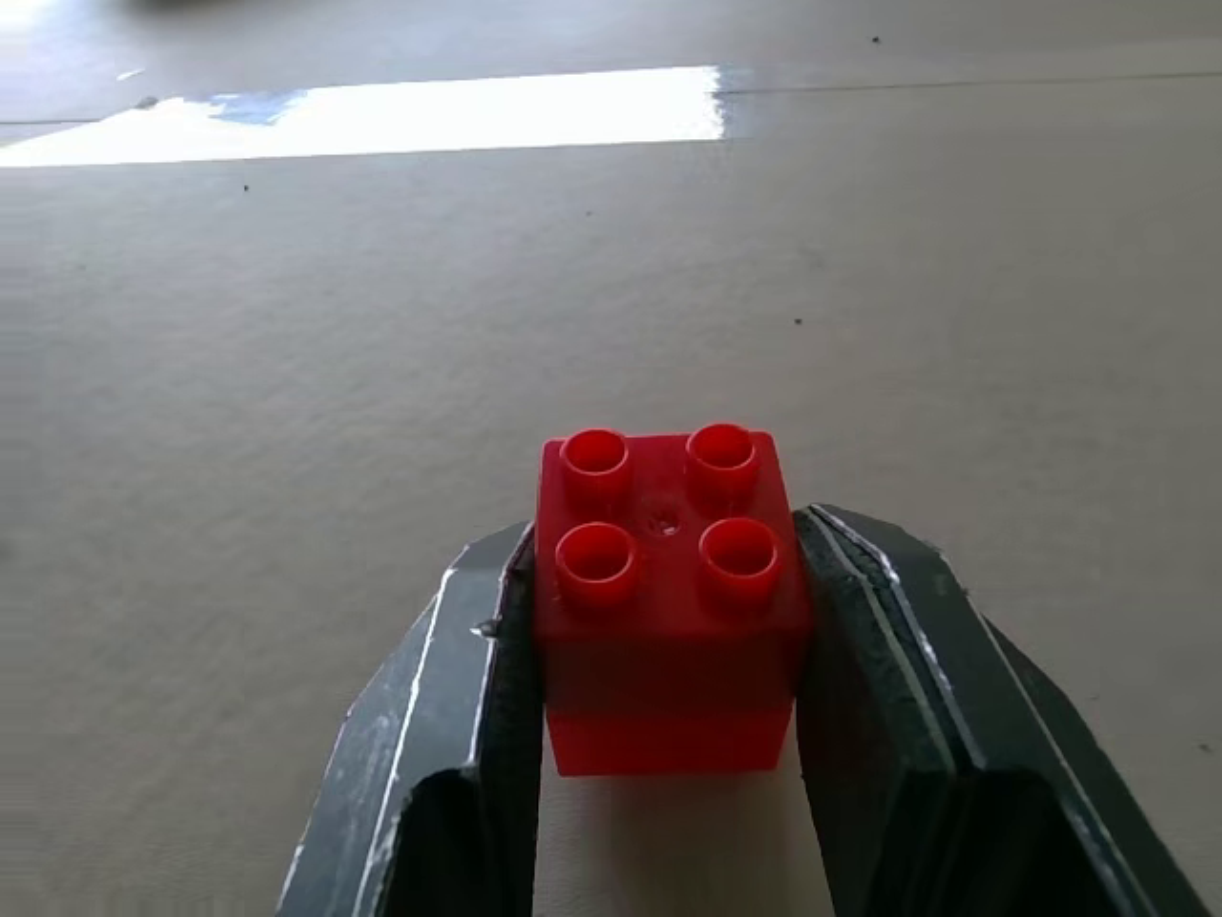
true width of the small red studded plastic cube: 1.1 inches
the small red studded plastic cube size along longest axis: 1.7 inches
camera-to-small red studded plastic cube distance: 3.1 inches
